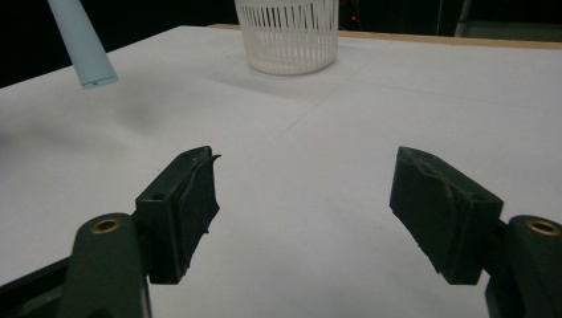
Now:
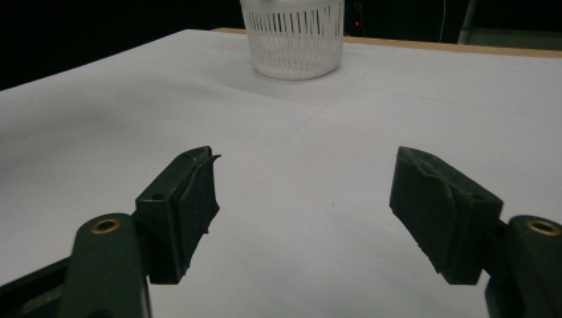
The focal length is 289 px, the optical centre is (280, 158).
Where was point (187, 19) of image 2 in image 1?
[183, 15]
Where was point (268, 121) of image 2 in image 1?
[264, 117]
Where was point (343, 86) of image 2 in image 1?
[339, 81]
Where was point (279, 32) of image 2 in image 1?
[273, 27]
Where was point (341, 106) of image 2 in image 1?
[337, 101]
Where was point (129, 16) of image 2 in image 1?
[122, 13]
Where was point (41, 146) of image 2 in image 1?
[35, 146]
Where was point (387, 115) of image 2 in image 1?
[383, 110]
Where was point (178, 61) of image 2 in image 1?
[172, 58]
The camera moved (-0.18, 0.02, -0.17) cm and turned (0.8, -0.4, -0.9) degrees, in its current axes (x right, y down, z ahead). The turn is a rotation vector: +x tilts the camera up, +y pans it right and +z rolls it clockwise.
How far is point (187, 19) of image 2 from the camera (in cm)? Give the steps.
Same point in image 1: (183, 15)
Lens distortion: small
Without the rotation = (183, 15) rotated by (-0.8, 0.4, 0.9) degrees = (188, 19)
Disparity in x = 188 - 187 = 1 px, too small to triangulate
Depth ≈ 108.7 cm
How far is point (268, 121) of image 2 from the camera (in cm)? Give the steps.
Same point in image 1: (264, 117)
Lens distortion: small
Without the rotation = (264, 117) rotated by (-0.8, 0.4, 0.9) degrees = (267, 121)
Disparity in x = 267 - 268 = -1 px, too small to triangulate
Depth ≈ 29.1 cm
